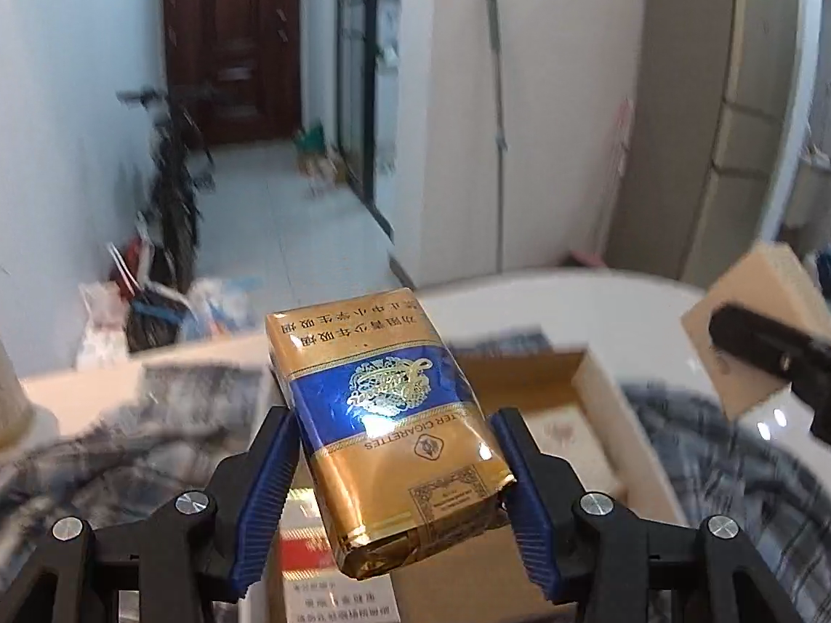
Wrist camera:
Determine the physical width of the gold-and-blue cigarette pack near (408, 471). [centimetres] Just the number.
4.5
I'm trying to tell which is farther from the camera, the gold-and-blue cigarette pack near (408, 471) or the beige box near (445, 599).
beige box
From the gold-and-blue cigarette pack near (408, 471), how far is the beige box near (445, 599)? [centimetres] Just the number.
17.1
